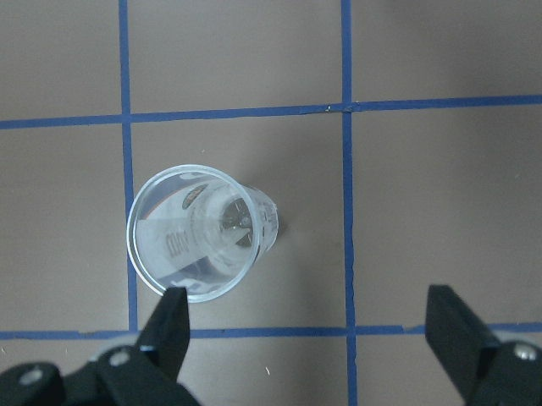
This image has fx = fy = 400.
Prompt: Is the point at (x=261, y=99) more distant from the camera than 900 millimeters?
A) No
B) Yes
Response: A) No

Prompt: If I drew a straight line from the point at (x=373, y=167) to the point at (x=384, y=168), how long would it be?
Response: 1.2 centimeters

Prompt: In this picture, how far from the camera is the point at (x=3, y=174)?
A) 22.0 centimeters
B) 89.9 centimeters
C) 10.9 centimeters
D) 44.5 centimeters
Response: D) 44.5 centimeters

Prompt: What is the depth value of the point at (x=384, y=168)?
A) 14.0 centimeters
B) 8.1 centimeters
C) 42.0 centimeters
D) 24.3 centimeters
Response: C) 42.0 centimeters

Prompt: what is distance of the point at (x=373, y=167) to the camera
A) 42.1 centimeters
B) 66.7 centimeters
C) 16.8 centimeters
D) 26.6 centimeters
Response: A) 42.1 centimeters

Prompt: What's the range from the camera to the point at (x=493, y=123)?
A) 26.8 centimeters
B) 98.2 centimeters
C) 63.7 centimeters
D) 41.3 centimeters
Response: D) 41.3 centimeters

